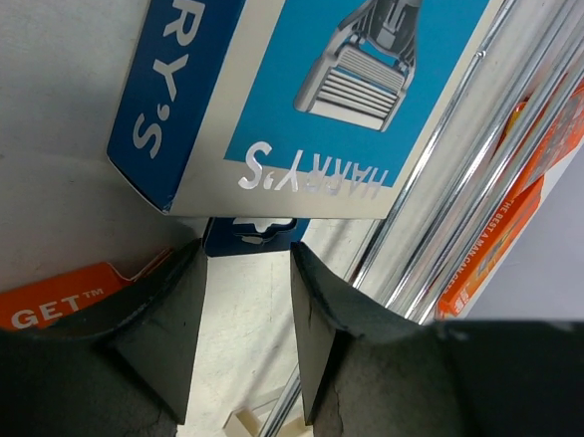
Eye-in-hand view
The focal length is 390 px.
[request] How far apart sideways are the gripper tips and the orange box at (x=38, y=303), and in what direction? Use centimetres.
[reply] Left: 5.8 cm.
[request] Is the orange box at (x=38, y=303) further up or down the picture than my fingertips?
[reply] Down.
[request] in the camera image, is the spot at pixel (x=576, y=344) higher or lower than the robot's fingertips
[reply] Lower.
